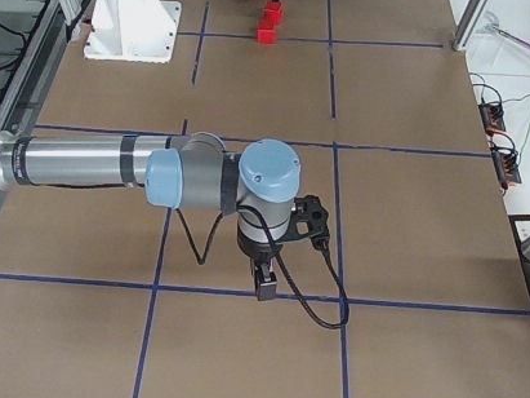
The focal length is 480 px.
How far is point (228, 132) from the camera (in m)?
1.262
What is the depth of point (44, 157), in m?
0.717
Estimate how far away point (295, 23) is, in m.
1.509
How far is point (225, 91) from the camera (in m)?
1.348
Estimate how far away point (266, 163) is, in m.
0.575
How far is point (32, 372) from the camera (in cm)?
92.7
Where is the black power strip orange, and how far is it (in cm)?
(491, 114), 138.7 cm
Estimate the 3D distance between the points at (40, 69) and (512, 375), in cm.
247.4
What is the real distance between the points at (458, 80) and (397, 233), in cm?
54.6
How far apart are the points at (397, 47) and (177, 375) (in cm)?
109.6
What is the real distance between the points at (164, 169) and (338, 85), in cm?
87.5
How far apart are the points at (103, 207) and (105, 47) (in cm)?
54.0
